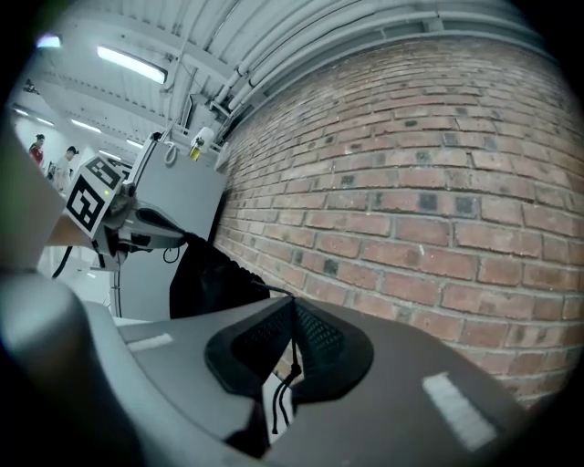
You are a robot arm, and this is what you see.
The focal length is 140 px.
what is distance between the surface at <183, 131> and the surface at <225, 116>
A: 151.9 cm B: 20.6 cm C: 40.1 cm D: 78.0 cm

D

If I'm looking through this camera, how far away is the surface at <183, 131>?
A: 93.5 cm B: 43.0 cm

A

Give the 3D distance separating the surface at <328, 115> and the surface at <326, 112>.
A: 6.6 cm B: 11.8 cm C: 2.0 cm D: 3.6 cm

D

